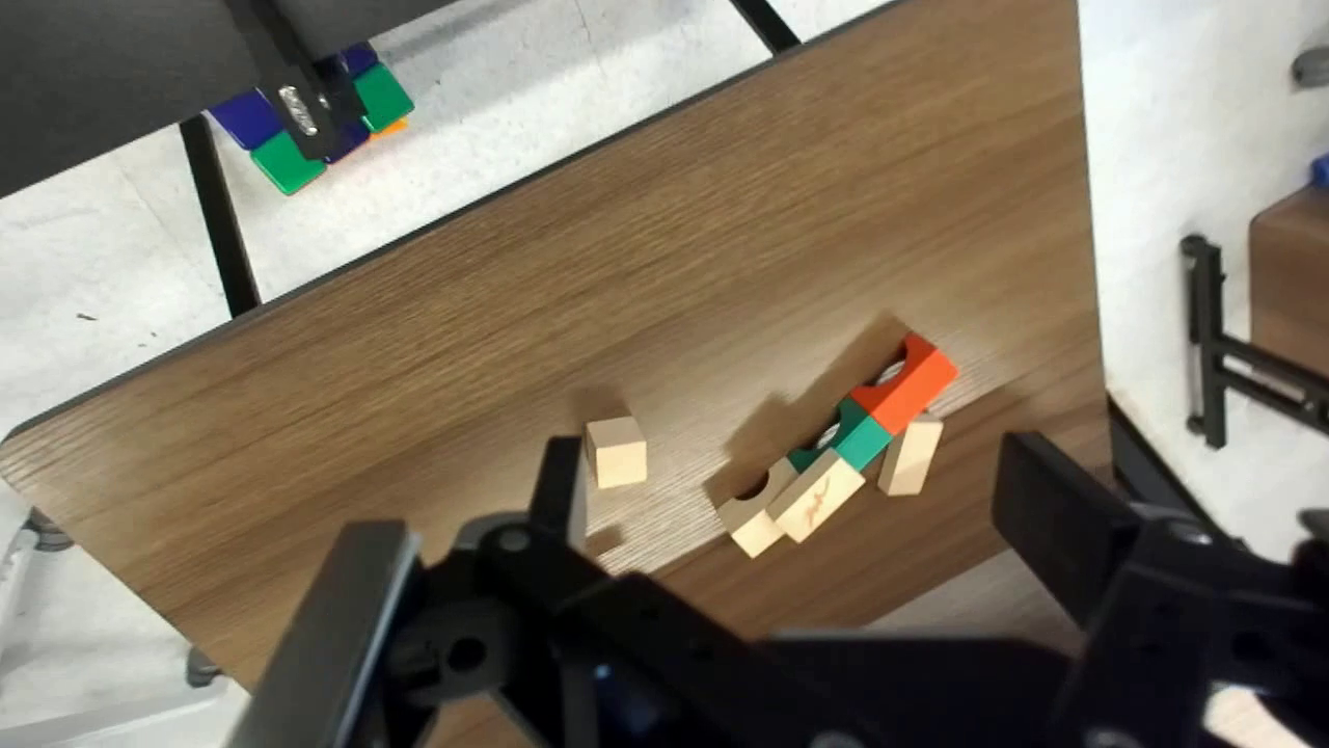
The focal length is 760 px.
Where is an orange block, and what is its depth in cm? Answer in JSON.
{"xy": [893, 401], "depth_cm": 50.4}
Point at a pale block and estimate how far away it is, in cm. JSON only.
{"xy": [828, 481], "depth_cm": 50.3}
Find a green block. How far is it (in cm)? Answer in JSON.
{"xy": [389, 105], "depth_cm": 98.5}
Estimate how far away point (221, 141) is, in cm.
107.8
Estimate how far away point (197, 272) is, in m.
1.152
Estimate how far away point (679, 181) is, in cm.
41.8
